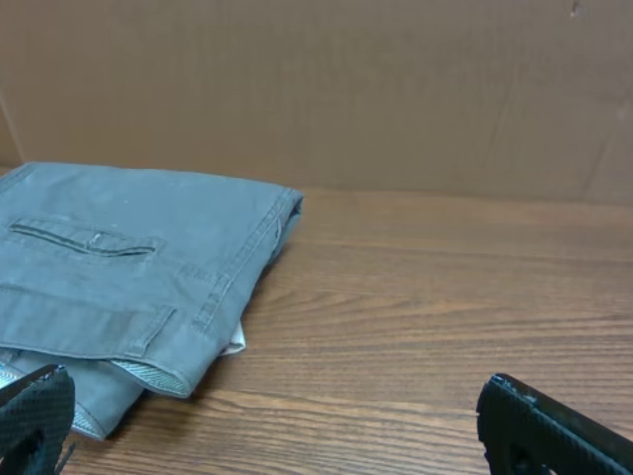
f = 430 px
Estimate the real-world distance between the spot at <420, 210> and the spot at <248, 214>. Use centimetres.
Answer:
Close to 27.7 cm.
Next: the spot at <420, 210> or the spot at <248, 214>, which is closer to the camera?
Answer:
The nearer one is the spot at <248, 214>.
What is the depth value of the spot at <479, 352>? Use centimetres.
Answer:
About 34.9 cm.
Tell me how far into the scene the spot at <342, 321> sits, measured from the camera. Use centimetres.
Answer:
I'd say 37.0 cm.
what is distance between the spot at <342, 321> and the spot at <23, 115>
Use centimetres.
Answer:
About 52.3 cm, straight-line.
